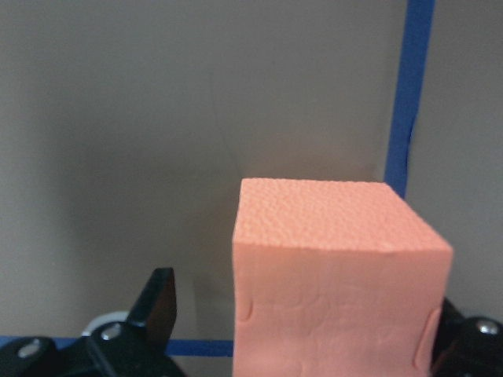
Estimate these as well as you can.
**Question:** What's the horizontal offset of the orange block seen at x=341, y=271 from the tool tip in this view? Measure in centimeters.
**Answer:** right by 1.2

